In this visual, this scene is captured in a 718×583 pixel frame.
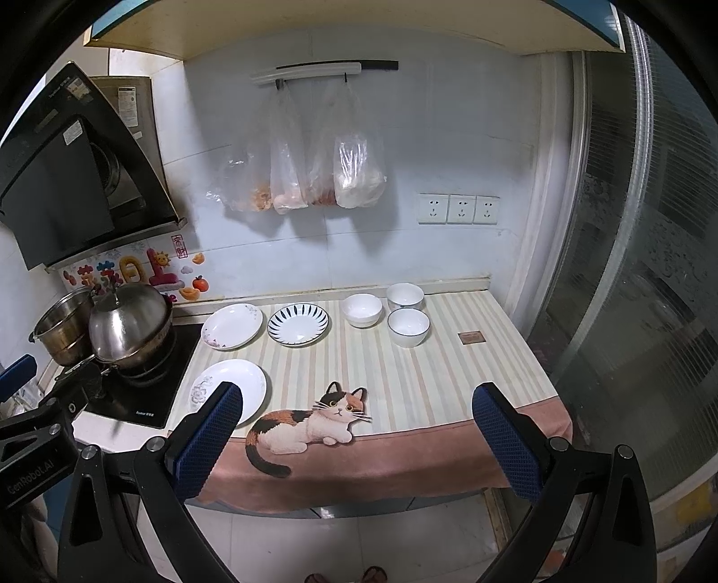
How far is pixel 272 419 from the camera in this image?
0.547m

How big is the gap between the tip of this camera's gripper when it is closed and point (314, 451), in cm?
44.7

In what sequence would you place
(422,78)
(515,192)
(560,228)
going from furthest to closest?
(515,192) > (560,228) > (422,78)

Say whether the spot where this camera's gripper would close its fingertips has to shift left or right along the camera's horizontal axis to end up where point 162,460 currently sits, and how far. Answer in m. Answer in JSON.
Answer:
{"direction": "left", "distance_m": 0.062}

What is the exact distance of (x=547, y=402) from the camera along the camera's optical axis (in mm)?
519

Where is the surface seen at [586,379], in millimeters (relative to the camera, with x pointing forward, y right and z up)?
(539, 622, -204)

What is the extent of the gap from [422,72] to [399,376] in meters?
0.749

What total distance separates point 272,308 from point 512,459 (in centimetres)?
84.7

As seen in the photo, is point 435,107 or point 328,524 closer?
point 435,107

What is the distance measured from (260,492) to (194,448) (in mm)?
544

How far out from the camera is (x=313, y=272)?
2.698 feet

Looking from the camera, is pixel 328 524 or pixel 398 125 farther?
pixel 328 524

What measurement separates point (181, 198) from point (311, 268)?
1.464 feet

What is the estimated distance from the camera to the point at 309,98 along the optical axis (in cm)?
50.6

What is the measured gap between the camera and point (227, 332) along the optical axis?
779 millimetres

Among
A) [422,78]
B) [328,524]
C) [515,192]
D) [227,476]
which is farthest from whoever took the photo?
[328,524]

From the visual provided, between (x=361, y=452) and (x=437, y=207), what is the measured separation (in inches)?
25.34

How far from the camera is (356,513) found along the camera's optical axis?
2.814 ft

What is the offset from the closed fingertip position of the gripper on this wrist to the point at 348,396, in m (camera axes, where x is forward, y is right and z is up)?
(0.467, -0.022, -0.171)

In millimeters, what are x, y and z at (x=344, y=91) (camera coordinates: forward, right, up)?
(494, -31, 483)

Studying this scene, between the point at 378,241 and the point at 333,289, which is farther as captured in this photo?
the point at 333,289

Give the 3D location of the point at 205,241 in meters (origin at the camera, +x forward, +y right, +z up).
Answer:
(0.713, -0.449, 0.185)

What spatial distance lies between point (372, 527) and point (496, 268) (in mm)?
1137

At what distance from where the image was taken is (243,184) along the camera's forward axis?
1.848 ft

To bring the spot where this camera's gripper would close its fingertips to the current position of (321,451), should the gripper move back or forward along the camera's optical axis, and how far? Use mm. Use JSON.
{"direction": "forward", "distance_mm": 359}

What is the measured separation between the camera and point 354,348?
71.3cm

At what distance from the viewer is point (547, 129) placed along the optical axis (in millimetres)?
480
